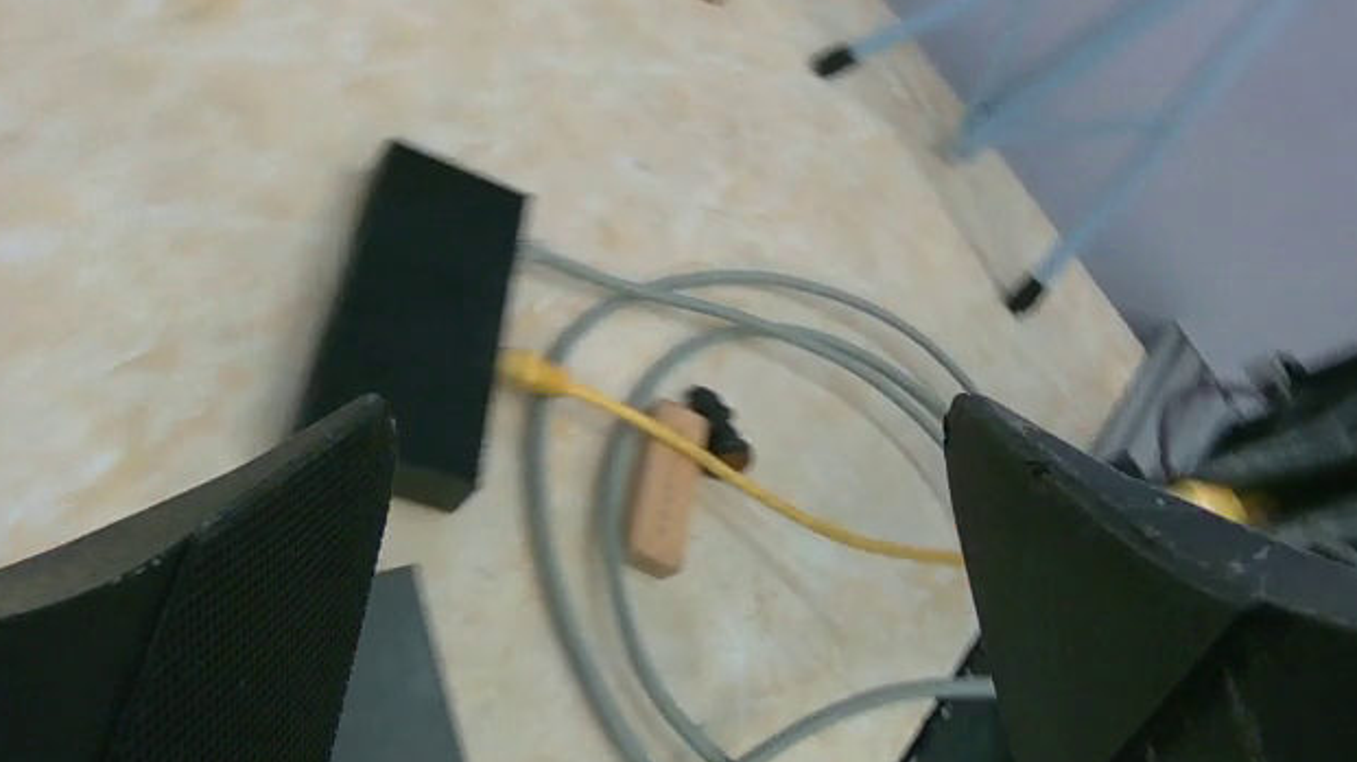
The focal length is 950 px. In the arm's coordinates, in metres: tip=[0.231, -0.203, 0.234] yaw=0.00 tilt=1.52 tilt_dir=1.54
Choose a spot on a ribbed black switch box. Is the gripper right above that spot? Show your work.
Ribbed black switch box: pixel (420, 302)
Going straight down, the gripper lands at: (314, 711)
Error right in the image ≈ 0.000 m
Error up in the image ≈ 0.141 m
Image right, in the arm's axes = (cos(yaw), sin(yaw)) = (cos(0.00), sin(0.00)) = (1.000, 0.000)
Image up, in the arm's axes = (-sin(yaw), cos(yaw)) = (0.000, 1.000)
Move = error right * image right + error up * image up = 0.000 * (1.000, 0.000) + 0.141 * (0.000, 1.000) = (0.000, 0.141) m
New position = tip + move = (0.231, -0.203) + (0.000, 0.141) = (0.231, -0.062) m
Distance to move = sqrt(0.000^2 + 0.141^2) = 0.141 m
Lined up (within 0.02 m)? 0.141 >= 0.02, so no
